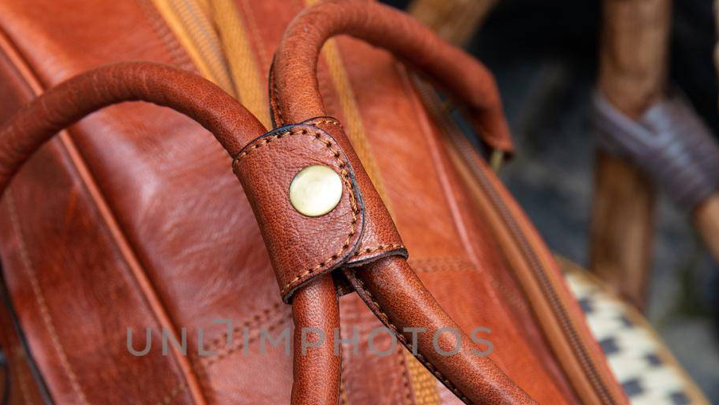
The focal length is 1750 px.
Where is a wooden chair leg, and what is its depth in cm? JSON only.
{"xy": [629, 97], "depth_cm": 87.4}
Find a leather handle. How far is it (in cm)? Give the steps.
Pixel: (400, 44)
Edges: (281, 42), (497, 88)
Span in the image = sqrt((497 - 281)^2 + (88 - 42)^2) = 221 px
Actual span ≈ 8.5 cm
Distance from the camera = focal length * actual span / span in the image = 1750 * 8.5 / 221 = 67.3 cm
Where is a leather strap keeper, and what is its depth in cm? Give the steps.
Pixel: (305, 231)
Edges: (264, 134), (349, 286)
Span in the image = sqrt((349 - 264)^2 + (286 - 134)^2) = 174 px
Actual span ≈ 5.9 cm
Distance from the camera = focal length * actual span / span in the image = 1750 * 5.9 / 174 = 59.3 cm
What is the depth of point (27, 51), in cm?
71.7
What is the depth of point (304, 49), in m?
0.63
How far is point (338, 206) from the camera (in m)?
0.59
